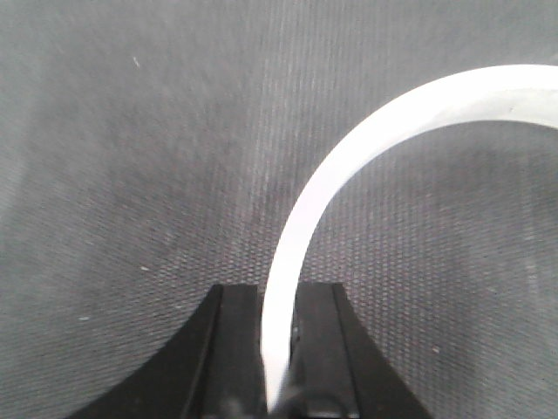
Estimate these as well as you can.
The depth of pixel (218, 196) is 166 mm.
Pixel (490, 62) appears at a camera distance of 171 mm.
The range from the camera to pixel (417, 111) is 129 mm.
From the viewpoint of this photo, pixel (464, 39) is 176 mm away.
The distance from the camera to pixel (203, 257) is 160 mm.
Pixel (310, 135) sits 171 mm from the camera.
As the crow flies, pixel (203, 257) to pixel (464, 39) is 137 mm.
